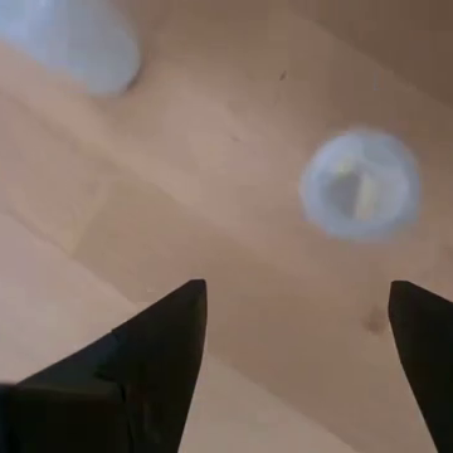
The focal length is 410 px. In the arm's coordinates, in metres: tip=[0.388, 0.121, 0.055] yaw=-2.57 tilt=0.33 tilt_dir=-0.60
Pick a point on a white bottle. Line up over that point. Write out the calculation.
White bottle: pixel (73, 33)
Going straight down, the gripper lands at: (312, 262)
Offset right in the picture ≈ -0.073 m
Offset up in the picture ≈ 0.078 m
Picture right, in the arm's axes = (cos(yaw), sin(yaw)) = (cos(-2.57), sin(-2.57)) = (-0.841, -0.541)
Picture up, in the arm's axes = (-sin(yaw), cos(yaw)) = (0.541, -0.841)
Move = offset right × picture right + offset up × picture up = -0.073 × (-0.841, -0.541) + 0.078 × (0.541, -0.841) = (0.104, -0.026) m
Target = tip + move = (0.388, 0.121) + (0.104, -0.026) = (0.492, 0.095) m
Distance to move = √(0.104² + (-0.026)²) = 0.107 m
Already lined up (within 0.02 m)? 0.107 ≥ 0.02, so no
